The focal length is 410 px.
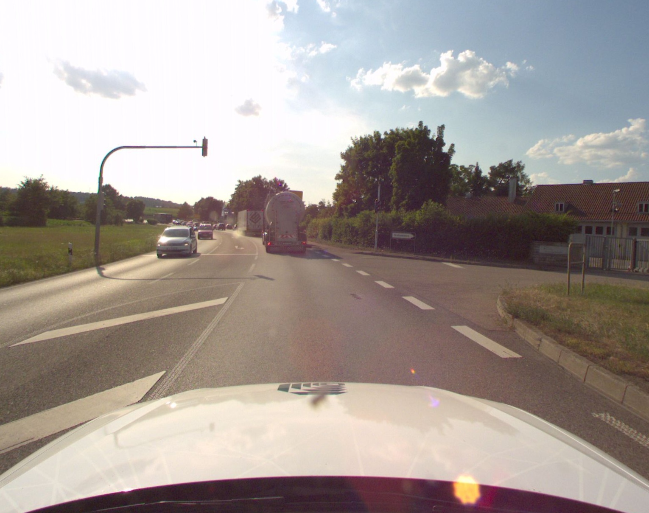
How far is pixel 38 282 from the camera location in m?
12.3

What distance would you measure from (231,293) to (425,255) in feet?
57.2

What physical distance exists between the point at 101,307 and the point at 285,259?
40.1ft

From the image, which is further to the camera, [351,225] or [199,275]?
[351,225]

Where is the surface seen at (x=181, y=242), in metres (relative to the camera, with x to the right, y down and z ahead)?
(-7.95, -0.79, 22.48)

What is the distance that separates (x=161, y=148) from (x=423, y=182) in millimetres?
18527

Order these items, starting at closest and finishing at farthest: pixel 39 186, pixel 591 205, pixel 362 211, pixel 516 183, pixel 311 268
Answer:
pixel 311 268
pixel 362 211
pixel 591 205
pixel 516 183
pixel 39 186

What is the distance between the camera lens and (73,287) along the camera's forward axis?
10.9 metres

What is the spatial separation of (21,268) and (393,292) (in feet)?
38.1

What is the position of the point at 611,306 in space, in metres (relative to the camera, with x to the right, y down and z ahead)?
(5.17, 0.87, 7.78)

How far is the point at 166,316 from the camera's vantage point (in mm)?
7363

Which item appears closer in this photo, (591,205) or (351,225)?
(351,225)

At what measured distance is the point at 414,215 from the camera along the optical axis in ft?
90.6

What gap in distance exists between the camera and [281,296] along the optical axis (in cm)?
943

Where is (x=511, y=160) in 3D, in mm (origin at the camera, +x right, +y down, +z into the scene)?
(31622, -16192, 70199)

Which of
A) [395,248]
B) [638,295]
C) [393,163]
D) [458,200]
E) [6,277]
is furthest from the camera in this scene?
[458,200]

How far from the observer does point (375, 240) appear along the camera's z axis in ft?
94.2

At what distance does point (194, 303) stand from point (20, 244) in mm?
16925

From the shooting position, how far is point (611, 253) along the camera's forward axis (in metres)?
24.8

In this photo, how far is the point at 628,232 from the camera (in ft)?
150

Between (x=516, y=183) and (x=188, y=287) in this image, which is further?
(x=516, y=183)

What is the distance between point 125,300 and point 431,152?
2782 centimetres

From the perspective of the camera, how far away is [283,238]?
24.9 meters
